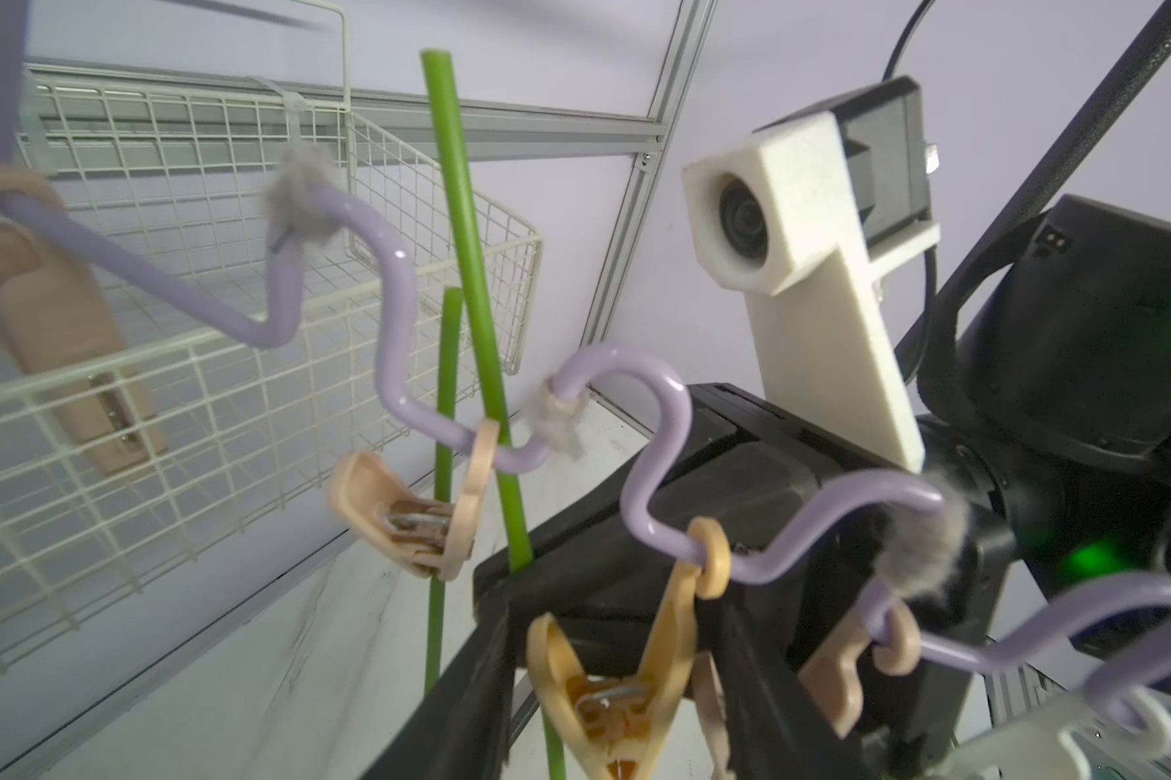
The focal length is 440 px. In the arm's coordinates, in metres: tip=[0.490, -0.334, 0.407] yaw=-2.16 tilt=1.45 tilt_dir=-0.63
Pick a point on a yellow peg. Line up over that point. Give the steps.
Yellow peg: pixel (616, 707)
Going straight down, the gripper lands at: (603, 664)
Offset right in the image ~ 0.001 m
Offset up in the image ~ -0.010 m
Image right, in the arm's axes = (cos(yaw), sin(yaw)) = (cos(-2.16), sin(-2.16)) = (-0.556, -0.831)
Image up, in the arm's axes = (-sin(yaw), cos(yaw)) = (0.831, -0.556)
Move = offset right * image right + offset up * image up = 0.001 * (-0.556, -0.831) + (-0.010) * (0.831, -0.556) = (-0.009, 0.005) m
New position = tip + move = (0.490, -0.334) + (-0.009, 0.005) = (0.481, -0.329) m
Length of the move = sqrt((-0.009)**2 + 0.005**2) = 0.010 m
Lined up before the move (within 0.02 m)? 0.010 < 0.02, so yes
